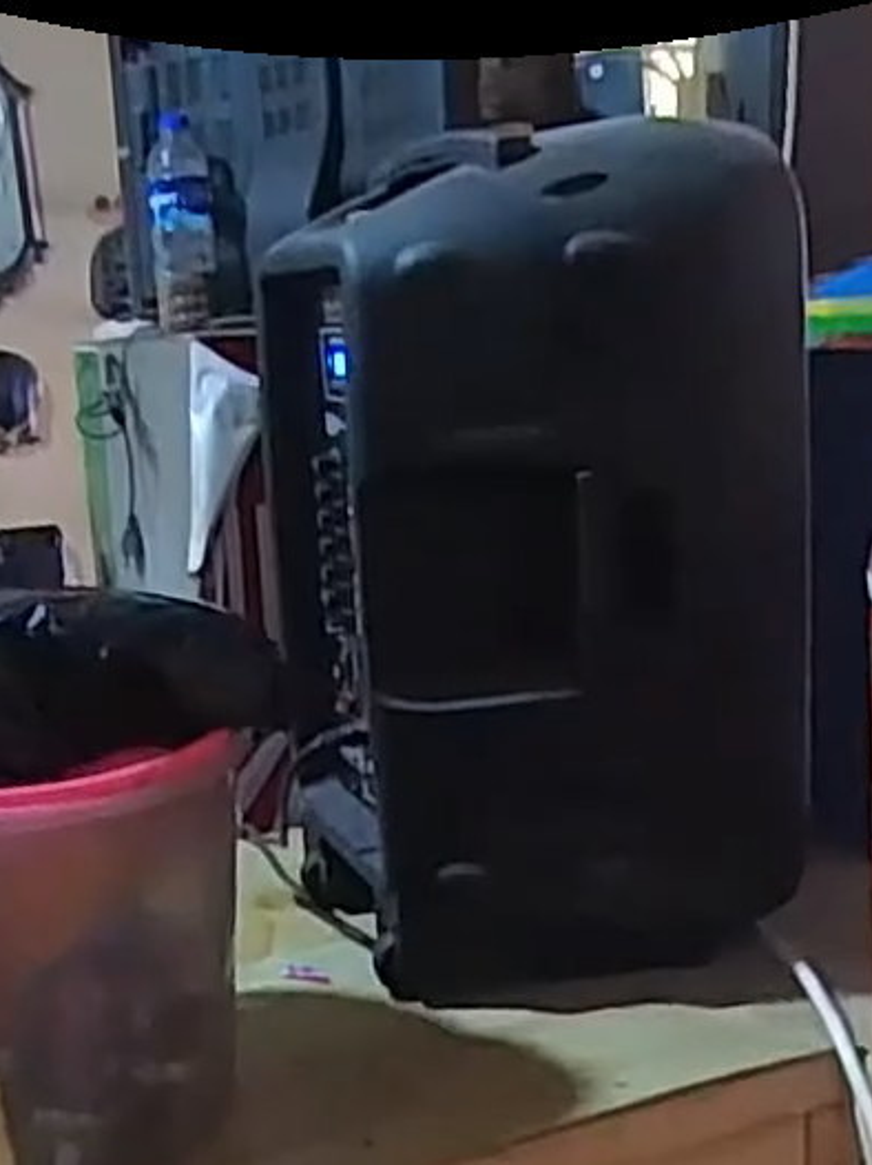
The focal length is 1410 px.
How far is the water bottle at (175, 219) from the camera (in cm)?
159.0
